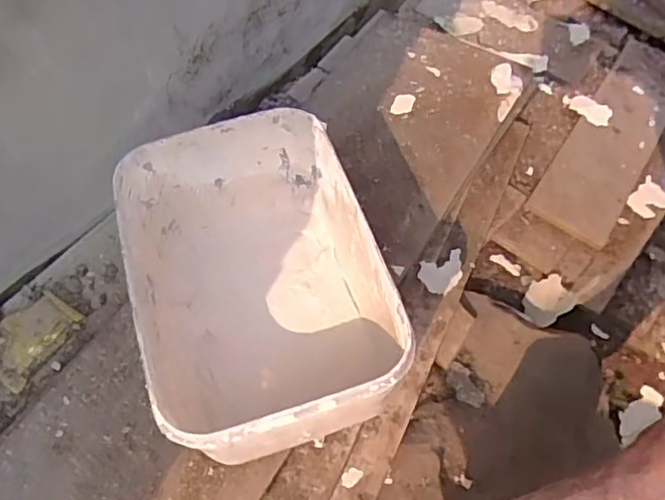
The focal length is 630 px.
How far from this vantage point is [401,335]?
326 mm

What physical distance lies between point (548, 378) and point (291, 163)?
0.793 feet

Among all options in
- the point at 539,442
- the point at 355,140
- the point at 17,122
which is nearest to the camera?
the point at 17,122

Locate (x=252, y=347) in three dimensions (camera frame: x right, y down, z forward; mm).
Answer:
(-52, 63, 407)

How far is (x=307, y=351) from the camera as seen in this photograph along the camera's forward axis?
40.1 centimetres

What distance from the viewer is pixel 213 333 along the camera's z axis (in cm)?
41.0

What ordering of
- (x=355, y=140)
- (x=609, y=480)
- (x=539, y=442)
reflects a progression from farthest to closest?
1. (x=355, y=140)
2. (x=539, y=442)
3. (x=609, y=480)

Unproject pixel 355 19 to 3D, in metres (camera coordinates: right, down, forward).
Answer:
(0.024, -0.240, 0.651)

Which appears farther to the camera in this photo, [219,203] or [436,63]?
[436,63]

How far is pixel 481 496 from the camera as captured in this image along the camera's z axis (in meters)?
0.422

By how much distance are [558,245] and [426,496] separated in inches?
9.96

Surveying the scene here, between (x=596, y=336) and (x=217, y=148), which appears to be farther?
(x=596, y=336)

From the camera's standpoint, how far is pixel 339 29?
0.635 metres

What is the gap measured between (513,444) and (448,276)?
0.416 feet

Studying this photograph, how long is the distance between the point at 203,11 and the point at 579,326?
40.1cm

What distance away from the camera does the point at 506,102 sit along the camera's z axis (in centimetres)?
51.5

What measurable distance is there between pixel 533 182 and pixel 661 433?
31.8 centimetres

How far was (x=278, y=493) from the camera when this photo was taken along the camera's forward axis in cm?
38.6

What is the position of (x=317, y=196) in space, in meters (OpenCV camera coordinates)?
(-0.010, -0.039, 0.449)

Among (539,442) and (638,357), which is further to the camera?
(638,357)

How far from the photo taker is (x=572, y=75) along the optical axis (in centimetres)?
65.4

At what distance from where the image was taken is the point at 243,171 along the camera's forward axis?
435 mm

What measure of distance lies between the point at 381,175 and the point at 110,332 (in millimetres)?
226
